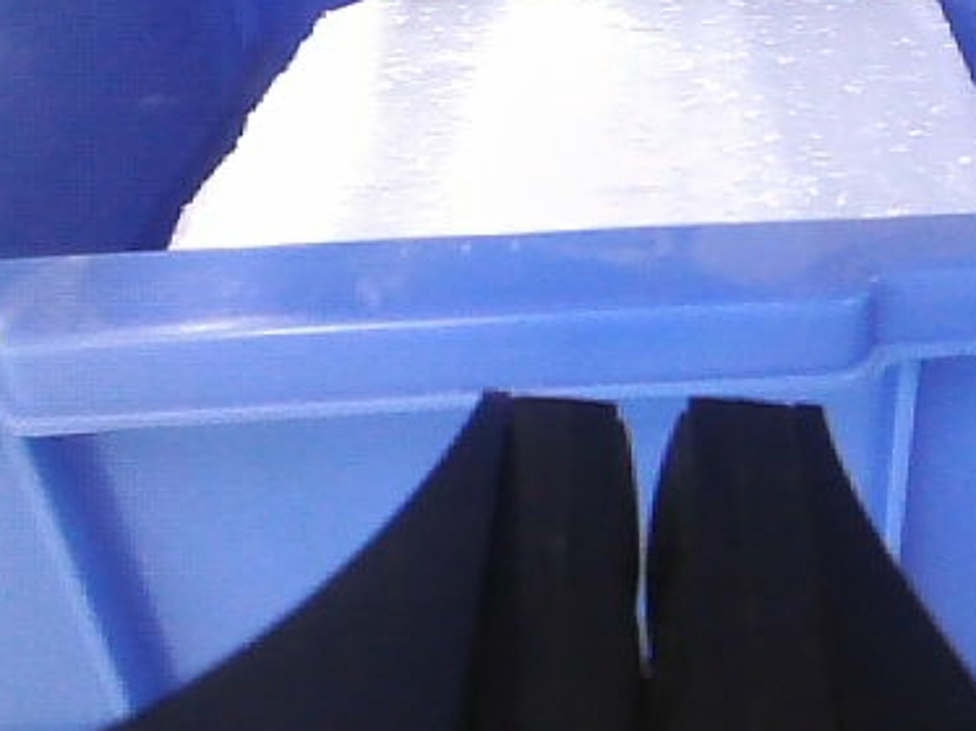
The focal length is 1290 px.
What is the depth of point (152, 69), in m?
0.509
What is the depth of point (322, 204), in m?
0.378
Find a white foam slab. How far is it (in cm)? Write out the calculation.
Pixel: (549, 110)
Opposite edges: (249, 124), (973, 91)
Size in pixels = sqrt((973 - 249)^2 + (124 - 91)^2) = 725 px
True size: about 24.0 cm
Depth = focal length * true size / size in pixels = 1290 * 24.0 / 725 = 42.7 cm
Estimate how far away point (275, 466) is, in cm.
20.6
